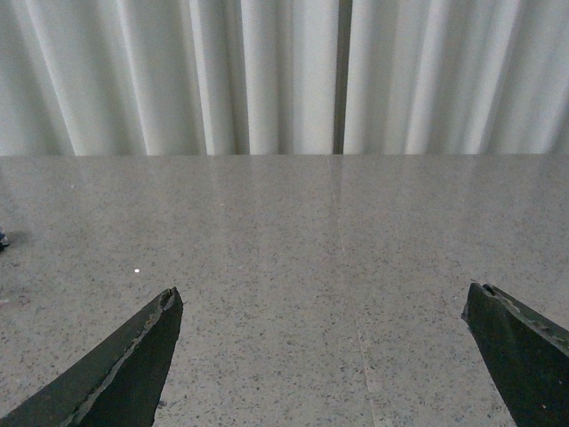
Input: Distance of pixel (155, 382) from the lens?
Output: 84 millimetres
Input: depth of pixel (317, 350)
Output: 277 millimetres
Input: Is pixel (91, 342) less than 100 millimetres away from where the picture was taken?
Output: no
